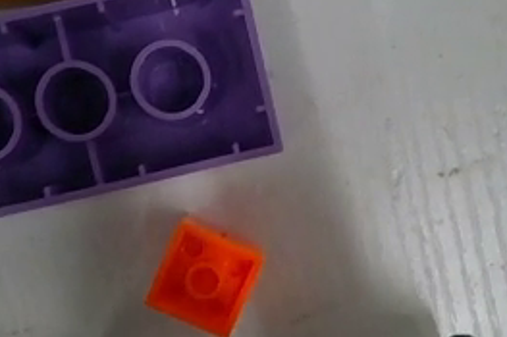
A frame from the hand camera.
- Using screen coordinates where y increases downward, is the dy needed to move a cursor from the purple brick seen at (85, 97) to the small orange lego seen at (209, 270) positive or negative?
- positive
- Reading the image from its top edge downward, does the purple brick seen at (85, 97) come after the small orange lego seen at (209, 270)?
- no
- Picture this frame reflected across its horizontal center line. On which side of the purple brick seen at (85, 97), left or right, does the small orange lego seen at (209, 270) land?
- right
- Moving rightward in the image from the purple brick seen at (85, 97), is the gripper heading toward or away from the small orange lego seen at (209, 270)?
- toward
